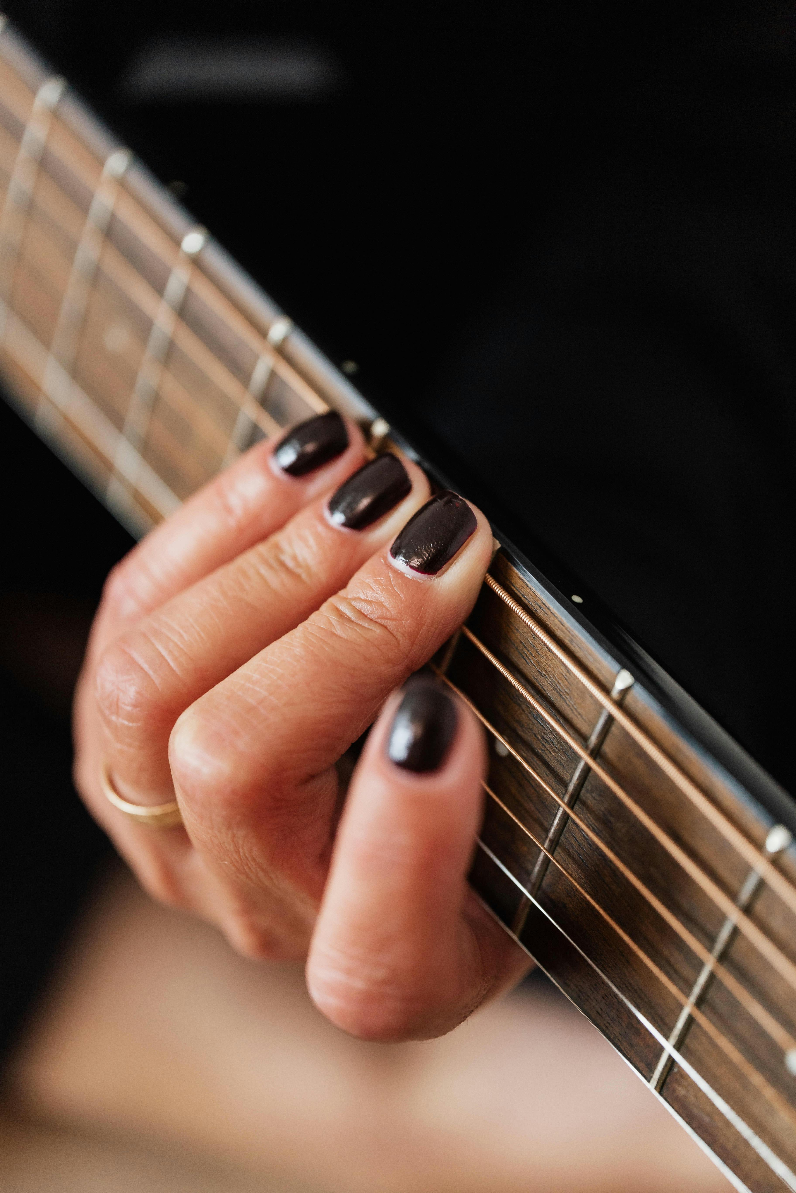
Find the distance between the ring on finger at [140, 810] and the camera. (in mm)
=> The ring on finger at [140, 810] sits about 256 millimetres away.
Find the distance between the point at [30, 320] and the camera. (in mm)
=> The point at [30, 320] sits about 317 millimetres away.
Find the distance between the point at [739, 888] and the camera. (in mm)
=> The point at [739, 888] sits about 190 millimetres away.
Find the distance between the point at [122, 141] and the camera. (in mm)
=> The point at [122, 141] sits about 273 millimetres away.
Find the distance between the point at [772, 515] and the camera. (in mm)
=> The point at [772, 515] sits about 312 millimetres away.
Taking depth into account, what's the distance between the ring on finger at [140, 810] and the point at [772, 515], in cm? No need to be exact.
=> They're about 17 centimetres apart.
